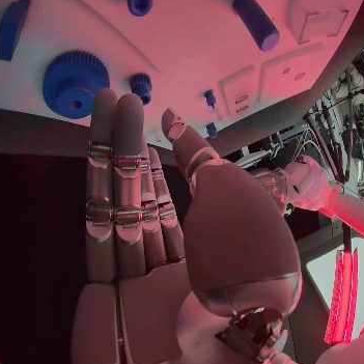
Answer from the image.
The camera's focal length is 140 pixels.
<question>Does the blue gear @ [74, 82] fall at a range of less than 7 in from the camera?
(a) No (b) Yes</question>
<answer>b</answer>
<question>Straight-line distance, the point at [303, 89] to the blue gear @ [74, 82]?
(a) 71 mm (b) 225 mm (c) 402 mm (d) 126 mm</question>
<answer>c</answer>
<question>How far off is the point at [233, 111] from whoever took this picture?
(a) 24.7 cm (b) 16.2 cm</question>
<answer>a</answer>
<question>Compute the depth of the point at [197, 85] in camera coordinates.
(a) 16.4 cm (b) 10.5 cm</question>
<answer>a</answer>
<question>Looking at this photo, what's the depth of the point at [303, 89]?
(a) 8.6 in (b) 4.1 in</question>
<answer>a</answer>
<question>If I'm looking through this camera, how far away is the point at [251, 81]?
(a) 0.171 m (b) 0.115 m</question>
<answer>a</answer>
